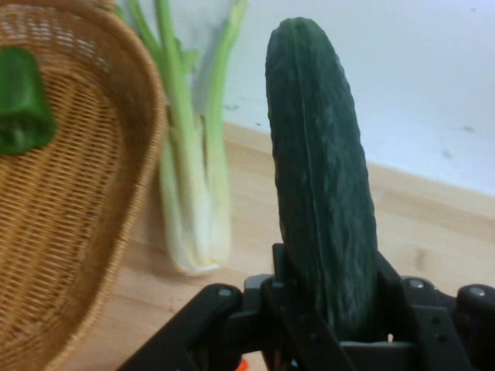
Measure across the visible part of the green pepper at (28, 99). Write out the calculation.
Actual size ≈ 8.6 cm
Edge pixels: (28, 52), (28, 151)
Apparent size = 151 − 52 = 99 px
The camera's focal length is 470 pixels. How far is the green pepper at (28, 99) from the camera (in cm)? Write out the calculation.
Distance = focal length × actual size / apparent size = 470 × 8.6 / 99 = 40.8 cm
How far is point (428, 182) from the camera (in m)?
0.441
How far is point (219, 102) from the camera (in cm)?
44.1
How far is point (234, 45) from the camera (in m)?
0.476
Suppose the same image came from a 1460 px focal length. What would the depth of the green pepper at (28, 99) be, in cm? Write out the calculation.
Distance = focal length × actual size / apparent size = 1460 × 8.6 / 99 = 126.8 cm
